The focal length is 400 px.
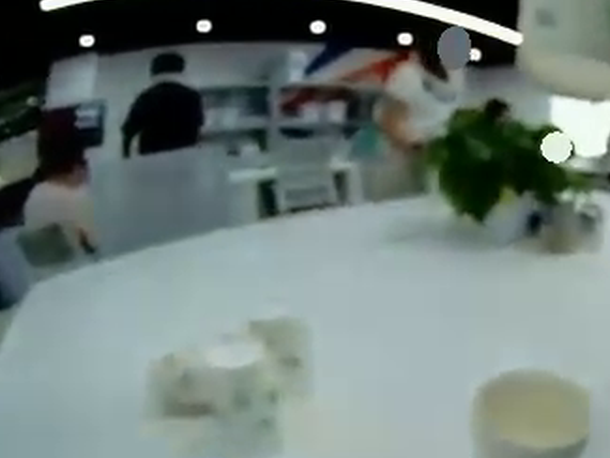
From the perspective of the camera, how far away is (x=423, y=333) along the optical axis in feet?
1.517

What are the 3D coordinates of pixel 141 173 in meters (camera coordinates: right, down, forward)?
(-0.509, -0.179, 1.144)

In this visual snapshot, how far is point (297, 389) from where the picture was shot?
0.370 metres

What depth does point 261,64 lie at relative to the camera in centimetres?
530.0

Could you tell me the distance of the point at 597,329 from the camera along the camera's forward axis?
15.66 inches

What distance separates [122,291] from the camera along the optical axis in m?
0.767

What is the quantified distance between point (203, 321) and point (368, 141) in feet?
16.859

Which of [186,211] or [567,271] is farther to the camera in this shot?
[186,211]

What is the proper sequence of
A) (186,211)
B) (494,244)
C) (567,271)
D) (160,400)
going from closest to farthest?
1. (160,400)
2. (567,271)
3. (494,244)
4. (186,211)

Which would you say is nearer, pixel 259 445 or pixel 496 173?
pixel 259 445

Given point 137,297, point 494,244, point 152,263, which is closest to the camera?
point 137,297

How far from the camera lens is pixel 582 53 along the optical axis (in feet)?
0.393

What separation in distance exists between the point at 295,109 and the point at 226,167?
4503 millimetres

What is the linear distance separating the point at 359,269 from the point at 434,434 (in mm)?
451

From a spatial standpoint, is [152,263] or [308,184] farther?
[308,184]

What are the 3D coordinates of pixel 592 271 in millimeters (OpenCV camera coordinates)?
(525, 65, 600)

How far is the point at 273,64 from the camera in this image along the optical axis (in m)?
5.354

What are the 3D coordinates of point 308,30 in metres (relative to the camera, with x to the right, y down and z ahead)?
(-0.174, -2.884, 5.426)

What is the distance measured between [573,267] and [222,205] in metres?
0.989

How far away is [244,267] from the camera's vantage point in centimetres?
81.9

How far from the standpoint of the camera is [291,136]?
18.212 ft

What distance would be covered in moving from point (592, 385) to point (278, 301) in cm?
45.7

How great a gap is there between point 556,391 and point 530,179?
671mm
